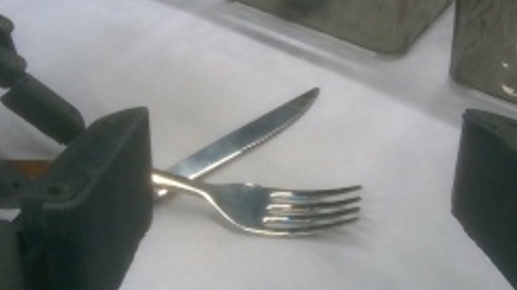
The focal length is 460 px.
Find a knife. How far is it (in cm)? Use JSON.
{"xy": [256, 131], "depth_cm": 24.1}
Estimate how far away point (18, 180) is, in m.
0.20
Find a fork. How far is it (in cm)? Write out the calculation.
Location: (273, 212)
Endpoints: (252, 232), (256, 185)
Size in pixels = sqrt((256 - 252)**2 + (232 - 185)**2) = 47 px
Real size ~ 2.2 cm
Depth = focal length * real size / size in pixels = 460 * 2.2 / 47 = 21.5 cm
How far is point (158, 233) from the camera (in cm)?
21.2
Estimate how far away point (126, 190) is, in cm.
8.3
